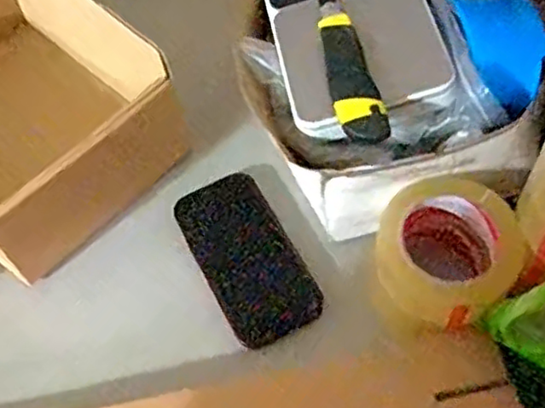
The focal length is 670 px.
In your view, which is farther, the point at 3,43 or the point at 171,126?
the point at 3,43

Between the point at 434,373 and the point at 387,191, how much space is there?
14.8cm

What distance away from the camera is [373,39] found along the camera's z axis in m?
0.651

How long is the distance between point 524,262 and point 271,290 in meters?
0.212

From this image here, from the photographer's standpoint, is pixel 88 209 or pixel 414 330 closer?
pixel 414 330

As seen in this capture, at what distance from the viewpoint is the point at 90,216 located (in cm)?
64.9

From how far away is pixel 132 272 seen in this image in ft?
2.203

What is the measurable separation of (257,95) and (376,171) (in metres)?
0.162

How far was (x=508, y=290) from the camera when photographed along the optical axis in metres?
0.522

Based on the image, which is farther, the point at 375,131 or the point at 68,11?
the point at 68,11

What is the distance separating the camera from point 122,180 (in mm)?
657

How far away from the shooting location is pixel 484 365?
20.25 inches

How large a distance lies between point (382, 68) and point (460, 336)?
27.3cm

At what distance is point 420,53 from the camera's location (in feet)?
2.132

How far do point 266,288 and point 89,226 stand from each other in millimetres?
185

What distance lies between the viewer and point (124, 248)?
26.07 inches

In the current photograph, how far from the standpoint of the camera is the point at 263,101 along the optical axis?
25.31 inches

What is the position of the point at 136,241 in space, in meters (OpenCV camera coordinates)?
(-0.132, 0.036, 0.666)

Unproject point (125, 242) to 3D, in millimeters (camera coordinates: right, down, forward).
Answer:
(-142, 37, 661)

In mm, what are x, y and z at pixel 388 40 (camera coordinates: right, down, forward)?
(113, -160, 650)

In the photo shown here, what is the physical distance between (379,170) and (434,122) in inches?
3.45

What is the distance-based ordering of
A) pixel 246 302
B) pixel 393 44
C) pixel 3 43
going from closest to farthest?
pixel 246 302 → pixel 393 44 → pixel 3 43

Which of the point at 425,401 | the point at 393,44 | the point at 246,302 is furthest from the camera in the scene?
the point at 393,44
